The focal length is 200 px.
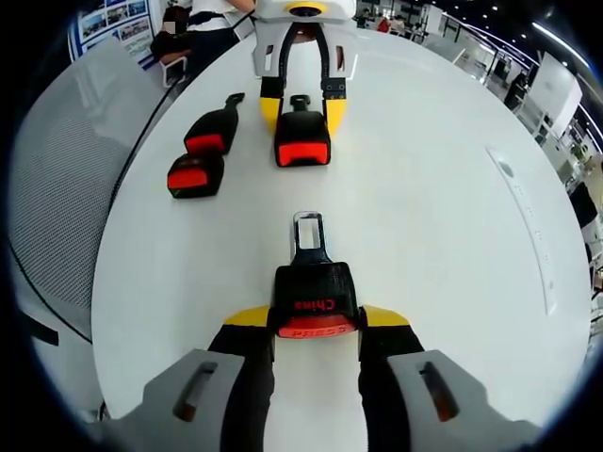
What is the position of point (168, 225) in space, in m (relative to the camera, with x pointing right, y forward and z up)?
(-0.133, 0.156, -0.001)

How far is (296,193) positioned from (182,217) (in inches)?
4.32

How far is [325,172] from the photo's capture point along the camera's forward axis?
183 mm

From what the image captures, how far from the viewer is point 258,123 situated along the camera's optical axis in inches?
8.78

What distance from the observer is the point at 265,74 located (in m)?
0.147

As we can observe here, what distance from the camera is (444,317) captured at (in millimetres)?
120

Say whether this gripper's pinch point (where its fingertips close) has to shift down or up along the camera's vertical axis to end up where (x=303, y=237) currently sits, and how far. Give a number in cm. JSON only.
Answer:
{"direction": "up", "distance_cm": 5.2}

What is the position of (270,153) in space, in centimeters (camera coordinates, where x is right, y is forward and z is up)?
(-3.9, 19.6, 7.4)

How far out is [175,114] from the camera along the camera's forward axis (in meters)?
0.258

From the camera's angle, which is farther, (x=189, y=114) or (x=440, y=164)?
(x=189, y=114)

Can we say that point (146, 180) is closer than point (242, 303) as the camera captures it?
No

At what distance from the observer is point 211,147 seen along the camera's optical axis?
179mm

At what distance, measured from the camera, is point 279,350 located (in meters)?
0.114

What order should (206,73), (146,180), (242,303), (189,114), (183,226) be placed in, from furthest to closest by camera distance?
(206,73) > (189,114) > (146,180) > (183,226) > (242,303)

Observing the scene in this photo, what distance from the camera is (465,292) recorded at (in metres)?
0.129

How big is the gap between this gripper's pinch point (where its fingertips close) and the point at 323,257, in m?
0.041

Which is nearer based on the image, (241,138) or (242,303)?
(242,303)

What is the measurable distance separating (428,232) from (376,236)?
5.2cm

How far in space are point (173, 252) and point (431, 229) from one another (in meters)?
0.228

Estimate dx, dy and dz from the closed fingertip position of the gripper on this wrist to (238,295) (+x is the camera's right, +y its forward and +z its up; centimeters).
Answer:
(-5.4, 0.6, 1.1)

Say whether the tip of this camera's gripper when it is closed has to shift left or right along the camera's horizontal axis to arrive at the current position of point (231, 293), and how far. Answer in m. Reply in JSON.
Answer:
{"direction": "left", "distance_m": 0.060}

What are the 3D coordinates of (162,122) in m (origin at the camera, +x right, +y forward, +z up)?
(-0.259, 0.249, 0.181)

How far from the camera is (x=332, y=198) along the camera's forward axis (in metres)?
0.170

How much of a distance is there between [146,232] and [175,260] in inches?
2.21

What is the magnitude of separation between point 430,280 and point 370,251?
5.7 cm

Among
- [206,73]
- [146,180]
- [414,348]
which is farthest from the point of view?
[206,73]

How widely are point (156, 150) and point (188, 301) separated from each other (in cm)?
22.6
